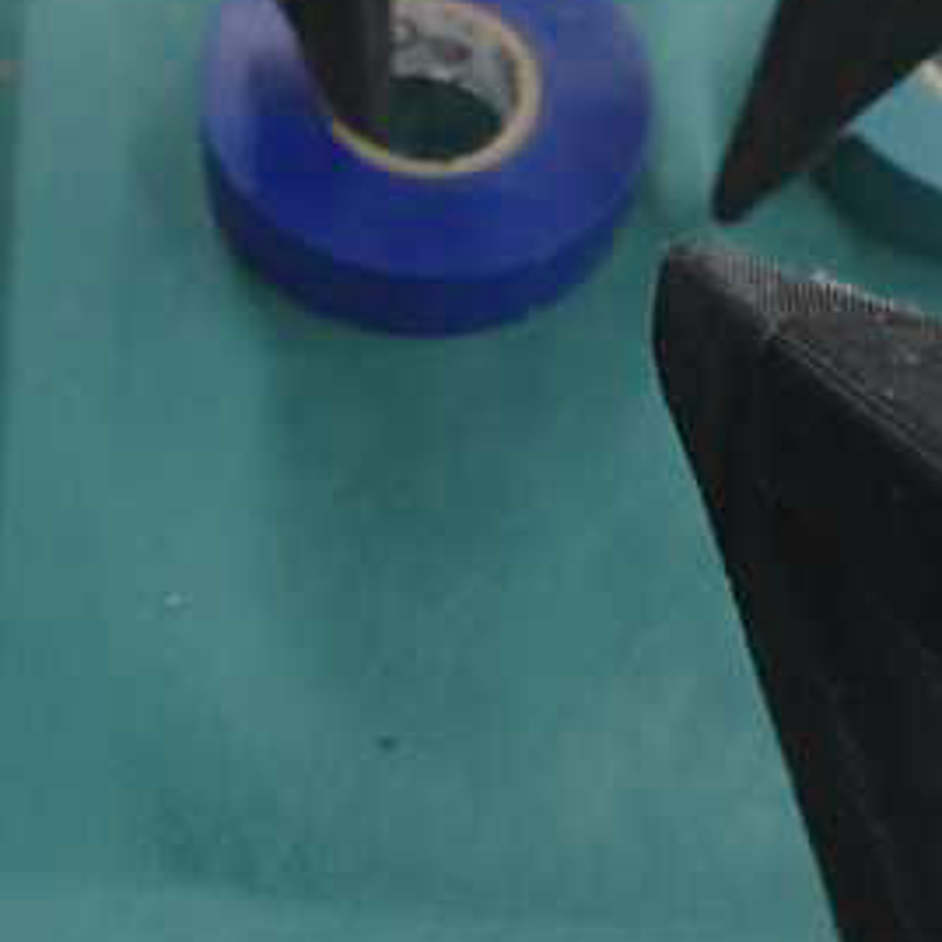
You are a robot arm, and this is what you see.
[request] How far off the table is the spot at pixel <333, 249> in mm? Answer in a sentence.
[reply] It's 18 millimeters up.
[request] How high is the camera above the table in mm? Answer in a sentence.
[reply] The camera is at 305 millimeters.
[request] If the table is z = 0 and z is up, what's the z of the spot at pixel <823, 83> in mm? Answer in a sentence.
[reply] It's 67 millimeters up.
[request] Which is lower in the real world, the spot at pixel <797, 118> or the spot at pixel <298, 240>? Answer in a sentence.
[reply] The spot at pixel <298, 240> is lower.
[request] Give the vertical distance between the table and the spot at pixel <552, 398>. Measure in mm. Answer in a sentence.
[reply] Its height is 0 millimeters.
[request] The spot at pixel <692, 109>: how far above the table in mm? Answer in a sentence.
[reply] It's 0 millimeters up.
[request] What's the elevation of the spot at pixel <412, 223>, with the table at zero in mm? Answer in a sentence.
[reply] Its height is 18 millimeters.
